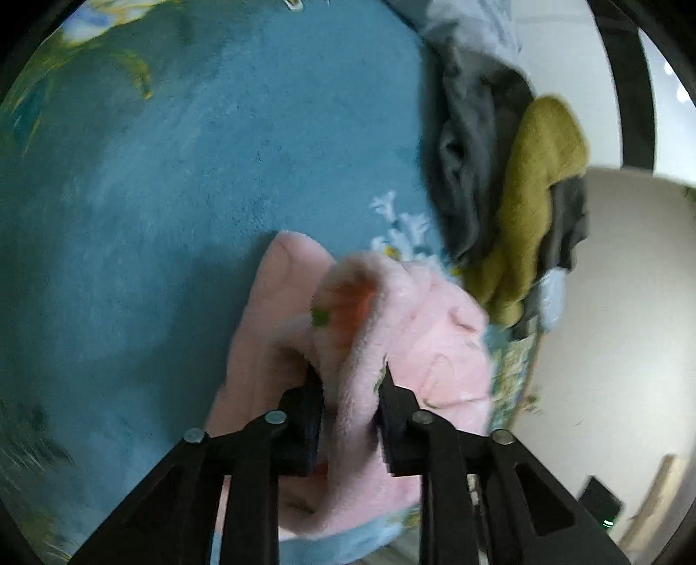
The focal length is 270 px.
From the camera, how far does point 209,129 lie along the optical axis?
0.135 metres

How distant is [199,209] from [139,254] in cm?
4.8

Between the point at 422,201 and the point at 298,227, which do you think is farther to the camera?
the point at 422,201

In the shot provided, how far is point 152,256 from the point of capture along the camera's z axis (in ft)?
0.420

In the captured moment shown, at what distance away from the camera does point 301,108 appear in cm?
17.4

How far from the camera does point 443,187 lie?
0.936 ft

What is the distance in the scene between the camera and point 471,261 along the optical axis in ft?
1.068

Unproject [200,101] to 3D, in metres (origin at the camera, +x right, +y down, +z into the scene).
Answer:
(-0.098, -0.129, 0.126)

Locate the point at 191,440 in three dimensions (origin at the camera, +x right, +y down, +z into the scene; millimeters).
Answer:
(-48, 46, 63)

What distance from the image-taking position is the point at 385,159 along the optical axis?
0.765 feet

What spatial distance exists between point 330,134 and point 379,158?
56 millimetres

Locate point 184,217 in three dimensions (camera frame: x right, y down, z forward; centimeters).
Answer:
(-9.9, -4.6, 13.8)

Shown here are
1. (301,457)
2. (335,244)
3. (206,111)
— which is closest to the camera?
(301,457)

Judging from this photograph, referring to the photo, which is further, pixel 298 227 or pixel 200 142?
pixel 298 227

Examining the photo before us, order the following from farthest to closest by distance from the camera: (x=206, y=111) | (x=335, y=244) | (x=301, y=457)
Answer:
1. (x=335, y=244)
2. (x=206, y=111)
3. (x=301, y=457)

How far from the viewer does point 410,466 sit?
0.214 feet

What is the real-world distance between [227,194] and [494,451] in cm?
18.8

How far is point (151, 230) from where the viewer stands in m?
0.125

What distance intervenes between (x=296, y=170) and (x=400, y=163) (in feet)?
0.392

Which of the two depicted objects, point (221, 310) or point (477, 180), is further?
point (477, 180)

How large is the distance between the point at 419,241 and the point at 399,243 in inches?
1.22

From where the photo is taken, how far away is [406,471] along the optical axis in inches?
2.58

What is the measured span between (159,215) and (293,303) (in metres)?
0.102
